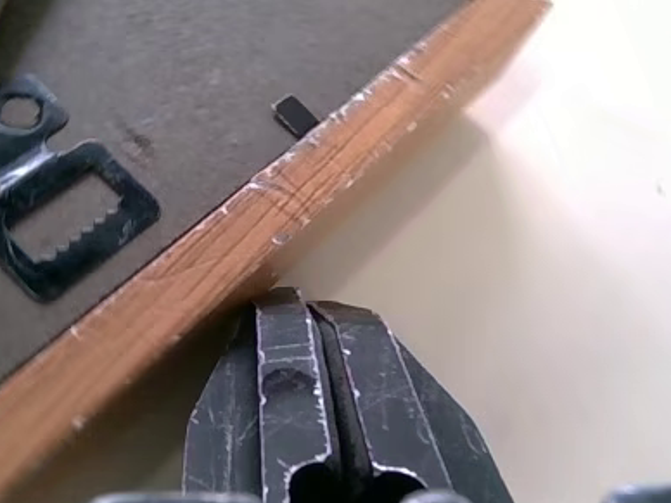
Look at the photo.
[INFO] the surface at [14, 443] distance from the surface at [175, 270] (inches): 1.2
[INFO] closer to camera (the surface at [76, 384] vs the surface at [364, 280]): surface at [76, 384]
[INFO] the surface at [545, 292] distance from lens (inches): 5.2
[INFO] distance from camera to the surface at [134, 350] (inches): 3.2
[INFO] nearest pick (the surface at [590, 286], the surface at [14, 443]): surface at [14, 443]
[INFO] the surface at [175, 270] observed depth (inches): 3.5
